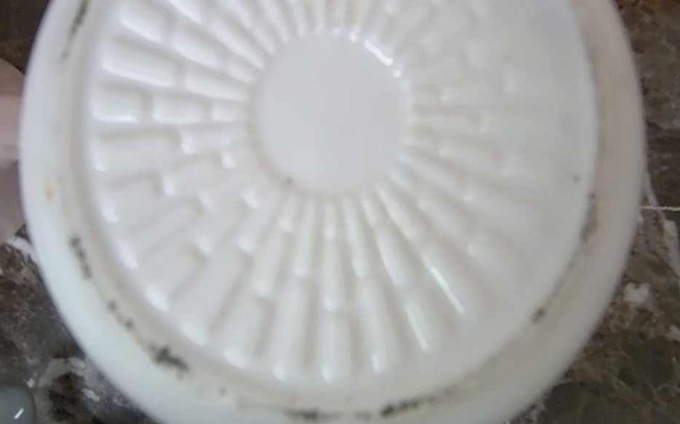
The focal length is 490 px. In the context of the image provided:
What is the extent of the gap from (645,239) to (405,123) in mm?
152

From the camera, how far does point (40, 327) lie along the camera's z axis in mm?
199

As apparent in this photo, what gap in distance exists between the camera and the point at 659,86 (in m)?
0.175

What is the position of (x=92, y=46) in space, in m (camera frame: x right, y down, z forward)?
(-0.032, -0.020, 0.061)

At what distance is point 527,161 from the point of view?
2.37 inches

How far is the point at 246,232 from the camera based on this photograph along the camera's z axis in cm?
6.3

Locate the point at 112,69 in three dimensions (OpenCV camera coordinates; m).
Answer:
(-0.030, -0.018, 0.062)

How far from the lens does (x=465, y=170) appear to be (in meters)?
0.062

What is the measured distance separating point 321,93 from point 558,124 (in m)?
0.029

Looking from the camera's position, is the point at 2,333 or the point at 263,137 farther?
the point at 2,333

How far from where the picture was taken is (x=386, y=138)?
63mm

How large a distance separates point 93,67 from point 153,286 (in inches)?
1.08

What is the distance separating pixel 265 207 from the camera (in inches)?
2.50

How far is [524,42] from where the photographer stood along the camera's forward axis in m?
0.059

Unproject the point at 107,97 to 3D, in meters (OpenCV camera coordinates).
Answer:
(-0.030, -0.014, 0.062)

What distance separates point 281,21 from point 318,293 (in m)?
0.033

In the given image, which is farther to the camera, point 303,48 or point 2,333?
point 2,333

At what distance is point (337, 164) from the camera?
6.3 cm

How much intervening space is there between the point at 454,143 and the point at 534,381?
2.8 centimetres

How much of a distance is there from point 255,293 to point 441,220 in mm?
24
